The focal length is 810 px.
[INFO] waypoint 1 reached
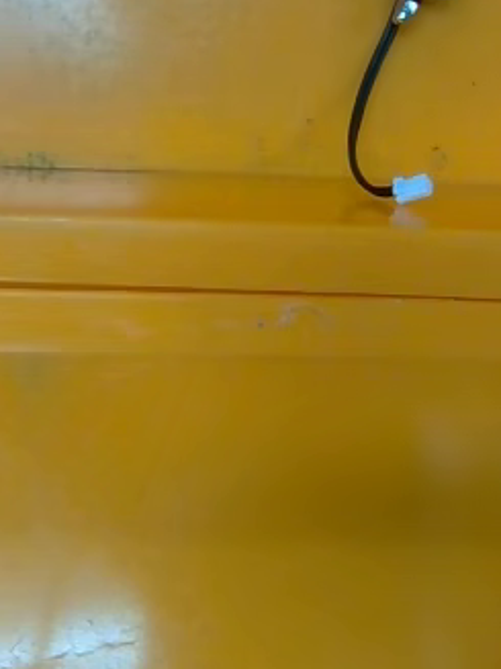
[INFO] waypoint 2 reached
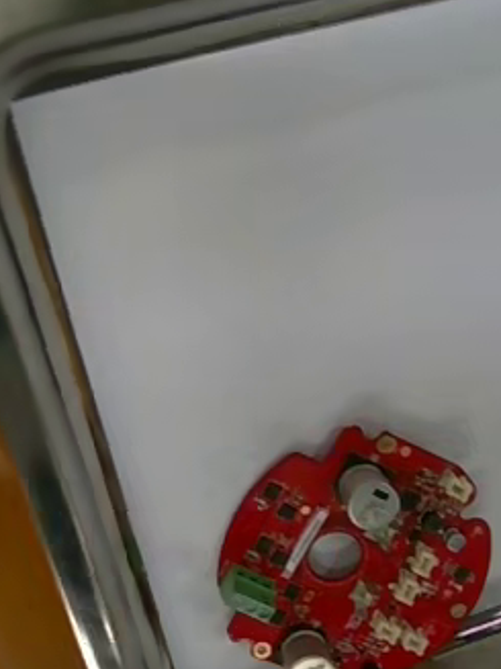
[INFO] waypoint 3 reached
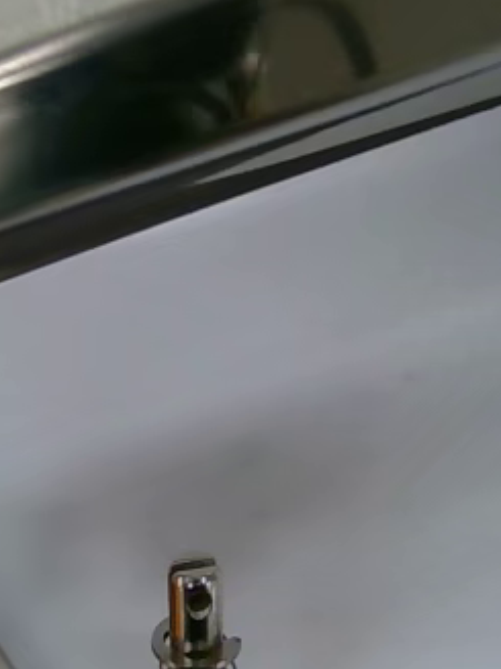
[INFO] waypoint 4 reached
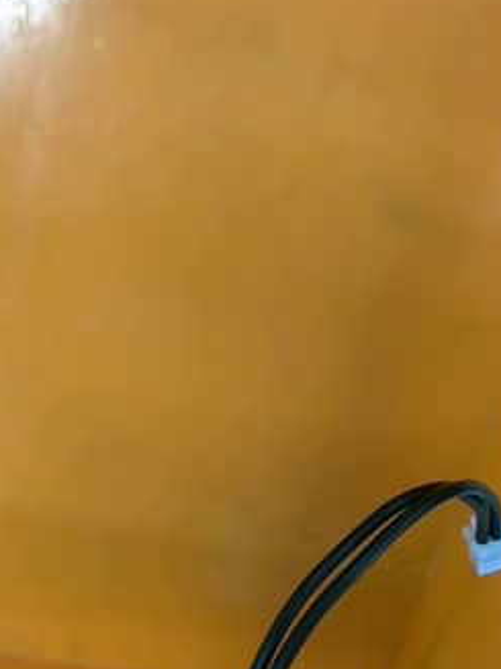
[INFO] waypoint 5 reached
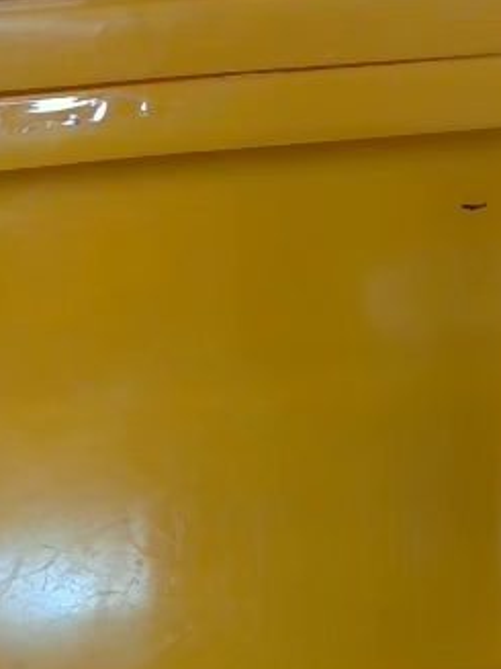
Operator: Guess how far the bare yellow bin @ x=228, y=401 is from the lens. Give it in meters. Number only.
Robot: 0.269
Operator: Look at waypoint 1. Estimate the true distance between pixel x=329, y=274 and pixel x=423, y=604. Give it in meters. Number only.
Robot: 0.153
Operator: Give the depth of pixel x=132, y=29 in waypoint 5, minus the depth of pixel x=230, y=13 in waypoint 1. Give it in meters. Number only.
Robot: -0.059
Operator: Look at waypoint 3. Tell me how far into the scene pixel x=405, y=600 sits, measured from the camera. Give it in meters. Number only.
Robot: 0.128
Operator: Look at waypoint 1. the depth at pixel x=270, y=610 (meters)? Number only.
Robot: 0.275
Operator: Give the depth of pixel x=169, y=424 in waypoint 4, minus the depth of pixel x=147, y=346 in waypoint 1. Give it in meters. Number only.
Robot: 0.058
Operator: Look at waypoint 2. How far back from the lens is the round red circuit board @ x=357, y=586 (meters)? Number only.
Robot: 0.270
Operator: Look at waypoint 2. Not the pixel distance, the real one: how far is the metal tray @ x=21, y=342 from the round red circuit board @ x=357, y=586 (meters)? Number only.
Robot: 0.144
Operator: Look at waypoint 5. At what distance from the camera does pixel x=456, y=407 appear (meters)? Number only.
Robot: 0.282
